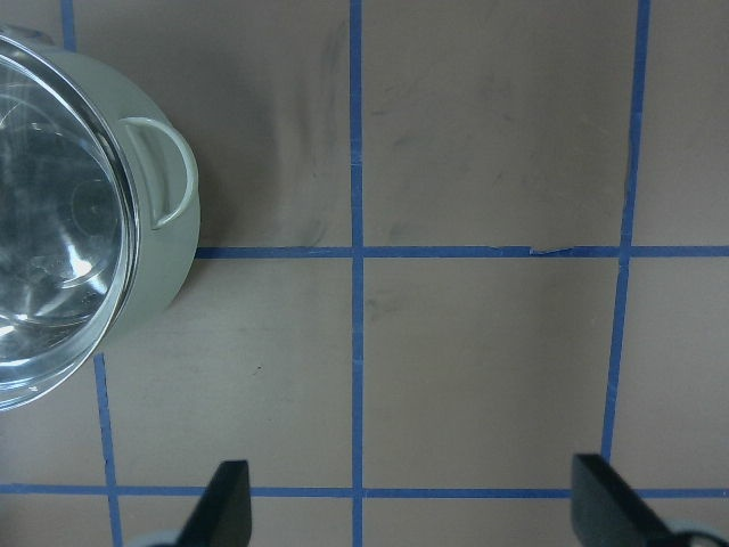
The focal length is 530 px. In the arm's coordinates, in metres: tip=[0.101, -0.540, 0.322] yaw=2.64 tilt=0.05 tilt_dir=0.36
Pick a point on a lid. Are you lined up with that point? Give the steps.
Lid: at (64, 225)
Spot straight below the gripper: (392, 292)
Offset right in the picture ≈ -0.269 m
Offset up in the picture ≈ 0.066 m
Picture right, in the arm's axes = (cos(yaw), sin(yaw)) = (cos(2.64), sin(2.64)) = (-0.877, 0.481)
Picture up, in the arm's axes = (-sin(yaw), cos(yaw)) = (-0.481, -0.877)
Move = offset right × picture right + offset up × picture up = -0.269 × (-0.877, 0.481) + 0.066 × (-0.481, -0.877) = (0.204, -0.187) m
Goal = tip + move = (0.101, -0.540) + (0.204, -0.187) = (0.305, -0.727) m
Length of the move = √(0.204² + (-0.187)²) = 0.277 m
Lined up (within 0.02 m)? 0.277 ≥ 0.02, so no
